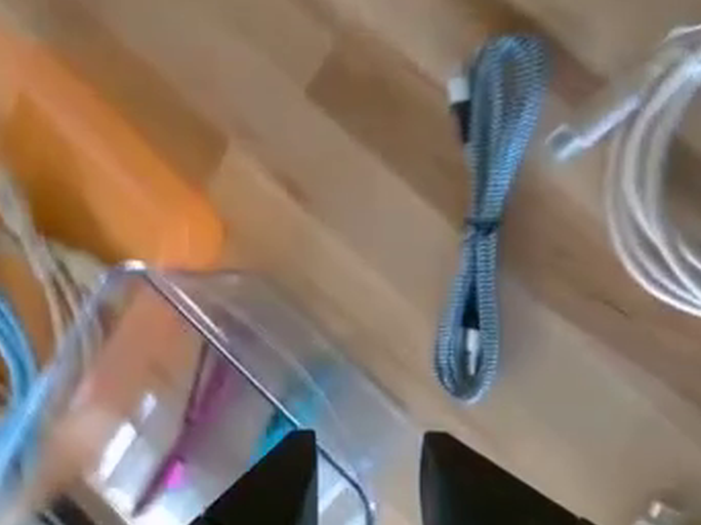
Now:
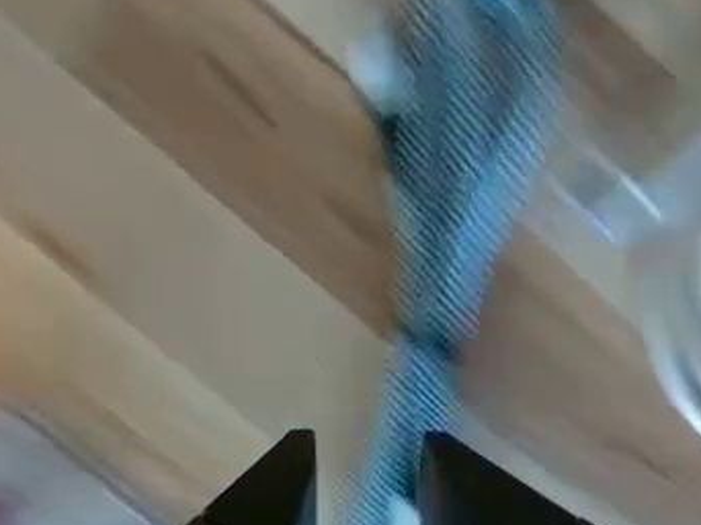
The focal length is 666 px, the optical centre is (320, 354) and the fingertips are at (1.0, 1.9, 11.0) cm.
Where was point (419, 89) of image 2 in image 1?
[481, 92]
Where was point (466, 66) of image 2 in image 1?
[496, 75]
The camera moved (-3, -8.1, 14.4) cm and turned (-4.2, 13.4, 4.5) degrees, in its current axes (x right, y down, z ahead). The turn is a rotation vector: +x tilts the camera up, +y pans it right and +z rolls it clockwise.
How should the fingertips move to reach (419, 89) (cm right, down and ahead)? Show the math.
Same point in image 1: (481, 92)
Lens distortion: small
With the camera's turn undone = (481, 92) rotated by (4.2, -13.4, -4.5) degrees = (302, 35)
Parallax in x = 302 − 419 = -117 px
Pixels from centre = 302 − 320 = -18 px
Depth = (focal length × move right − pixels from centre × move ahead) / parallax = (666 × (-3) − (-18) × 14.4) / (-117) = (-1998 − (-259.2)) / (-117) = -1738.8 / (-117) = 14.9 cm
Right of the camera = (x − centre x) × depth / focal length = (419 − 320) × 14.9 / 666 = 2.2 cm
Down from the camera = (y − centre y) × depth / focal length = (89 − 354) × 14.9 / 666 = -5.9 cm
Offset = (right, down, depth) − fingertips = (2.2, -5.9, 14.9) − (1.0, 1.9, 11.0) = (1.2, -7.8, 3.9) cm
Is that point where the fingertips would close? no
